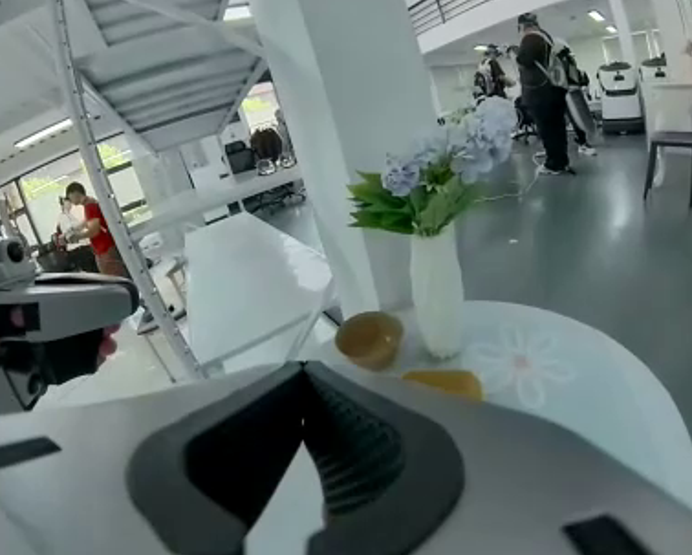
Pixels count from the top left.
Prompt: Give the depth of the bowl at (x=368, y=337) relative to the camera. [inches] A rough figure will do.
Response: 21 inches.

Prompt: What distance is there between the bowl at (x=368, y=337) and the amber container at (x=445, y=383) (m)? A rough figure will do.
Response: 0.17 metres.

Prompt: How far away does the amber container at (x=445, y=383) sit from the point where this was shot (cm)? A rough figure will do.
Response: 38 centimetres.

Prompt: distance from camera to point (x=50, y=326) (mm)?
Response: 110 millimetres.

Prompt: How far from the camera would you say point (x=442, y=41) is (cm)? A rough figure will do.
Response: 457 centimetres.

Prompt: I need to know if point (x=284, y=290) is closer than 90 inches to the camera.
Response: Yes.

